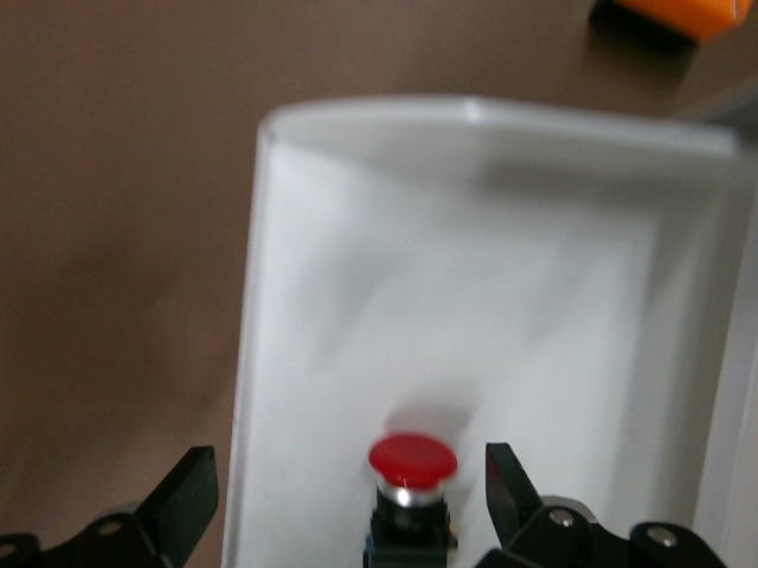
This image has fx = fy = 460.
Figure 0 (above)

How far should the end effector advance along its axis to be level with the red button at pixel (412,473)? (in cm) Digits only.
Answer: 7.0
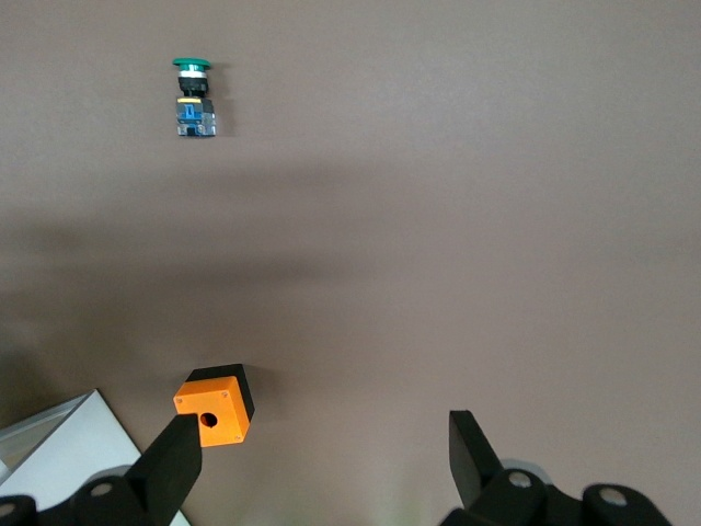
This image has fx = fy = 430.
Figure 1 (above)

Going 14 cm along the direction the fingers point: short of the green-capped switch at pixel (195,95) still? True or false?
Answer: True.
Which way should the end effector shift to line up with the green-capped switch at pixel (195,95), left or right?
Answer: left
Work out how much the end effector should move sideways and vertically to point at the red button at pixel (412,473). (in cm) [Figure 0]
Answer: right: 2.8, down: 4.7
